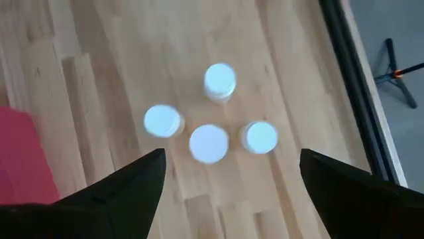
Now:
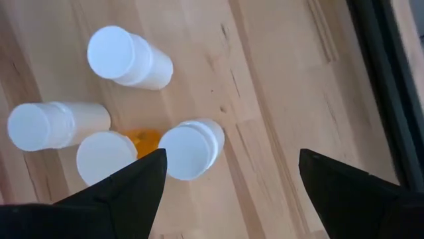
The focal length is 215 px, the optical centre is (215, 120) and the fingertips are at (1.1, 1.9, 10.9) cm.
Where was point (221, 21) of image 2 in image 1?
[264, 62]
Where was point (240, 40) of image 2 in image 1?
[276, 74]
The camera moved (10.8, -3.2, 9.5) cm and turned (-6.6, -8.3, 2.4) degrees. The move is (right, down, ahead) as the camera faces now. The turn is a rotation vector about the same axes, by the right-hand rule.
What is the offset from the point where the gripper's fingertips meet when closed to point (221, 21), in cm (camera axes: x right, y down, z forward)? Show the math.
Same point in image 1: (264, 62)
Lens distortion: small
Without the rotation = (264, 62) rotated by (6.6, 8.3, -2.4) degrees = (298, 28)
Shift in x = 298 - 221 = 77 px
Pixels from centre = 298 - 215 = 83 px
Depth = (focal length * move right - pixels from centre * move ahead) / shift = (215 * 10.8 - 83 * 9.5) / 77 = (2322 - 788.5) / 77 = 1533.5 / 77 = 19.9 cm
Right of the camera = (x - centre x) * depth / focal length = (221 - 215) * 19.9 / 215 = 0.6 cm
Down from the camera = (y - centre y) * depth / focal length = (21 - 120) * 19.9 / 215 = -9.2 cm
Offset = (right, down, depth) - fingertips = (0.6, -9.2, 19.9) - (1.1, 1.9, 10.9) = (-0.5, -11.1, 9.0) cm
Between the fingers? no
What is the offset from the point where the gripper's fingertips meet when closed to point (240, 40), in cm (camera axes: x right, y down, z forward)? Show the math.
Same point in image 1: (276, 74)
Lens distortion: small
Without the rotation = (276, 74) rotated by (6.6, 8.3, -2.4) degrees = (311, 40)
Shift in x = 311 - 240 = 71 px
Pixels from centre = 311 - 215 = 96 px
Depth = (focal length * move right - pixels from centre * move ahead) / shift = (215 * 10.8 - 96 * 9.5) / 71 = (2322 - 912) / 71 = 1410 / 71 = 19.9 cm
Right of the camera = (x - centre x) * depth / focal length = (240 - 215) * 19.9 / 215 = 2.3 cm
Down from the camera = (y - centre y) * depth / focal length = (40 - 120) * 19.9 / 215 = -7.4 cm
Offset = (right, down, depth) - fingertips = (2.3, -7.4, 19.9) - (1.1, 1.9, 10.9) = (1.2, -9.3, 9.0) cm
Between the fingers? no
